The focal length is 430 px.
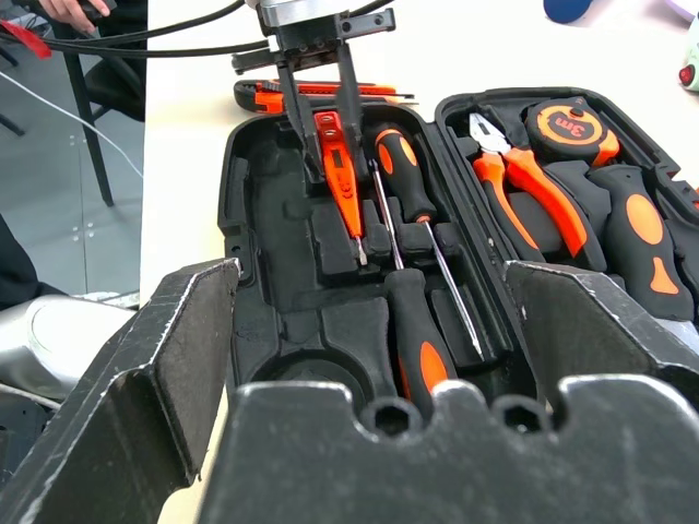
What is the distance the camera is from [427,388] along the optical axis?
0.631ft

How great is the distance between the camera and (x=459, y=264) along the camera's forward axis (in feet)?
0.793

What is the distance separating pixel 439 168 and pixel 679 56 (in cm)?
33.3

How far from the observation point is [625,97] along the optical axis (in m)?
0.376

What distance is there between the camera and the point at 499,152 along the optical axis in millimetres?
289

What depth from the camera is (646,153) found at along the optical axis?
0.289 metres

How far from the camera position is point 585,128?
0.993ft

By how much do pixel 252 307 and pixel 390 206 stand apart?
0.344 feet

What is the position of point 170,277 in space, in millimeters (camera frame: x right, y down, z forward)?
(-31, 3, 76)

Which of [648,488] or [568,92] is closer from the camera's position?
[648,488]

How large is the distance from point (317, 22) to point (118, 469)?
0.243 metres

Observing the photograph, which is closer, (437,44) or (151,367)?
(151,367)

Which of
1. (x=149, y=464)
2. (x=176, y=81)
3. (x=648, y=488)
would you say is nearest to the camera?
(x=648, y=488)

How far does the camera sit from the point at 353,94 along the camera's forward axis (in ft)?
0.883

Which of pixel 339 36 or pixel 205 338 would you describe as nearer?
pixel 205 338

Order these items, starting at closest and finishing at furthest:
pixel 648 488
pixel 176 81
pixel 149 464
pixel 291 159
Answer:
1. pixel 648 488
2. pixel 149 464
3. pixel 291 159
4. pixel 176 81

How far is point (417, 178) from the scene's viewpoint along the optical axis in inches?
10.81

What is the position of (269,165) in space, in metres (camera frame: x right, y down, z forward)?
(-0.053, -0.064, 0.299)

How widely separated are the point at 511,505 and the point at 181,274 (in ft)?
0.205

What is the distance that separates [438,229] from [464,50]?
26.1cm

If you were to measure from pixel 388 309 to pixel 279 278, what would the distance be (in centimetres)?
6.8

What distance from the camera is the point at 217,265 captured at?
0.089m

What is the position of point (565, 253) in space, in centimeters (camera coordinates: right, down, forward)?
(12.7, -0.3, 25.0)
